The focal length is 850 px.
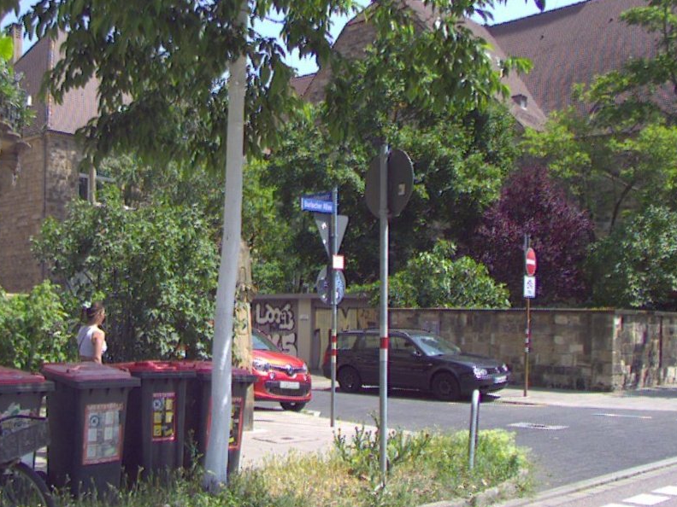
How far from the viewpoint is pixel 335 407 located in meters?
16.2

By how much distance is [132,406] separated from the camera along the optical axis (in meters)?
6.50

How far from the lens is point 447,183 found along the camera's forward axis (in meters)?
28.3

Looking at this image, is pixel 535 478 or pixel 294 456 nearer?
pixel 294 456

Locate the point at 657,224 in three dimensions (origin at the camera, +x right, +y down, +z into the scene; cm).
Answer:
(939, -74, 2893)

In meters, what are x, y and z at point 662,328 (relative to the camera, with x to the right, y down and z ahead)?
(7.77, 1.86, 23.31)

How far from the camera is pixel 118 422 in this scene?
20.2 feet

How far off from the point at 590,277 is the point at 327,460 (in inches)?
927

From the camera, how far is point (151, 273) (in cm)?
1021

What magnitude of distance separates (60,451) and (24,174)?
3347 cm

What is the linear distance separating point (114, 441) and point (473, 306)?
700 inches

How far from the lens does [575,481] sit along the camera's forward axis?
901cm

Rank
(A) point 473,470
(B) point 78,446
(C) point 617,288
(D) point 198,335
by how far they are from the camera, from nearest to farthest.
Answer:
(B) point 78,446, (A) point 473,470, (D) point 198,335, (C) point 617,288

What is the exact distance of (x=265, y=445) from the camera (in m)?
9.83

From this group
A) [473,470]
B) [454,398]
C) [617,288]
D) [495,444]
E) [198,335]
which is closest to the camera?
[473,470]

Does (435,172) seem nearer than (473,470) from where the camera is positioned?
No

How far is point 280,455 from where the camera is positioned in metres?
9.16

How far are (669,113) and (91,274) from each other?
76.5 ft

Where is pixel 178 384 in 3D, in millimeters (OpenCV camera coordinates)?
(-1286, 1020, 6749)

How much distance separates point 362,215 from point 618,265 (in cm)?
768

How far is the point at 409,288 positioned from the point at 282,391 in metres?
10.6

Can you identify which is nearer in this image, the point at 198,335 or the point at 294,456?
the point at 294,456

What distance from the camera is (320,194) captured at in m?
13.6
